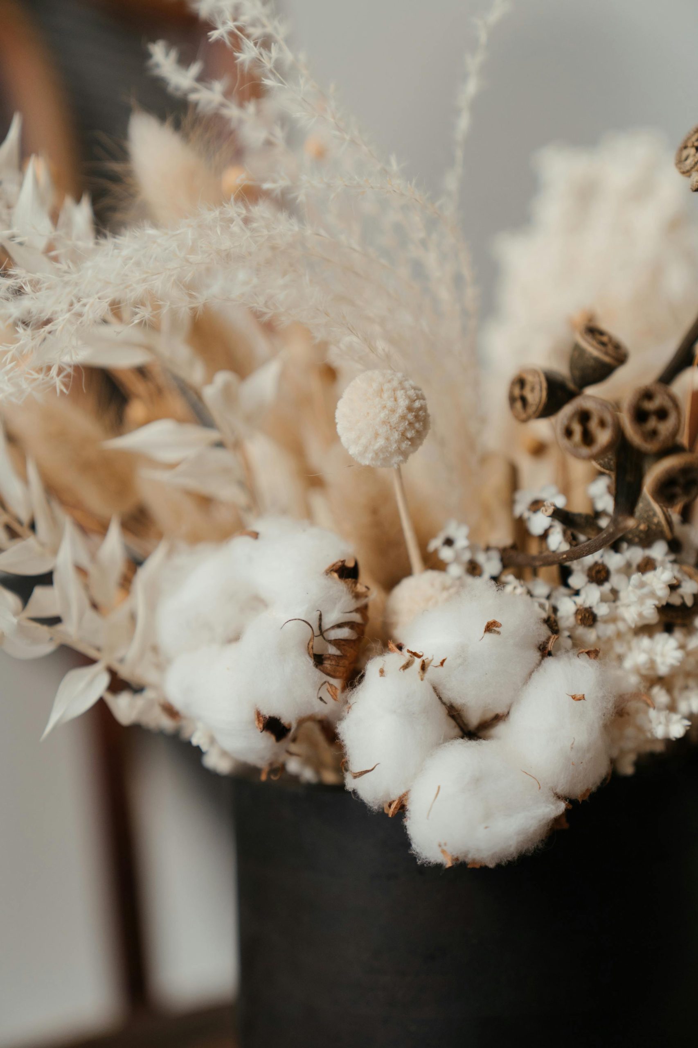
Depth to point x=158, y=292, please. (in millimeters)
281
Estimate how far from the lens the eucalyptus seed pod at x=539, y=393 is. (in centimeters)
29.1
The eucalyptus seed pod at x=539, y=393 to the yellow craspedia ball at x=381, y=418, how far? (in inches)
2.1
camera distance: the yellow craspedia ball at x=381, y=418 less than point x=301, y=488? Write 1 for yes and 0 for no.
1
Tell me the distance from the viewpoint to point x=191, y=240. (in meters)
0.280
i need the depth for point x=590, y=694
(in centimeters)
26.8
